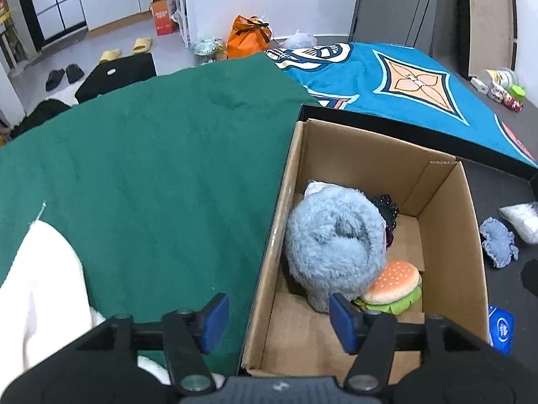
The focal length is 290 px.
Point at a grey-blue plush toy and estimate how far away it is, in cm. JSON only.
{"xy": [335, 247], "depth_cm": 19.4}
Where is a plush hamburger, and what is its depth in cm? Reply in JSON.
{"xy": [393, 288], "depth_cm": 21.2}
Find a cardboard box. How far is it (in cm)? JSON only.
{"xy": [451, 240], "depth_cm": 21.5}
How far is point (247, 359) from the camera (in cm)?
13.1
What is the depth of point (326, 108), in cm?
34.9
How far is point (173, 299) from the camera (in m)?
0.251
